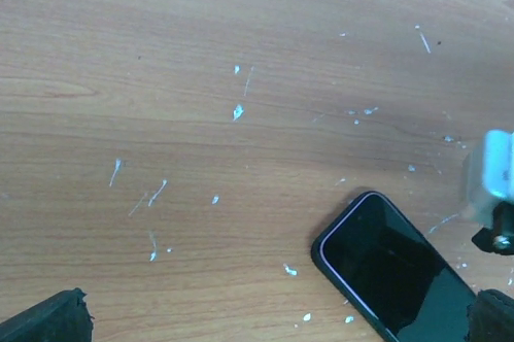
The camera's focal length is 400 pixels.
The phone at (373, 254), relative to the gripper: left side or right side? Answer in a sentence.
In the photo, the phone at (373, 254) is found to the right of the gripper.
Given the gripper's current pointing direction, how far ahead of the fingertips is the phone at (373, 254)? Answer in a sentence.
Projected onto the approach axis, the distance from the fingertips to the phone at (373, 254) comes to 6.3 inches.
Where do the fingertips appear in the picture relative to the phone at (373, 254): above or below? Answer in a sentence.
The fingertips appear below the phone at (373, 254) in the picture.
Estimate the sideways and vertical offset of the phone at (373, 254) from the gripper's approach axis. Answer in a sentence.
The in-plane displacement from the gripper axis to the phone at (373, 254) amounts to 2.7 inches right and 4.0 inches down.
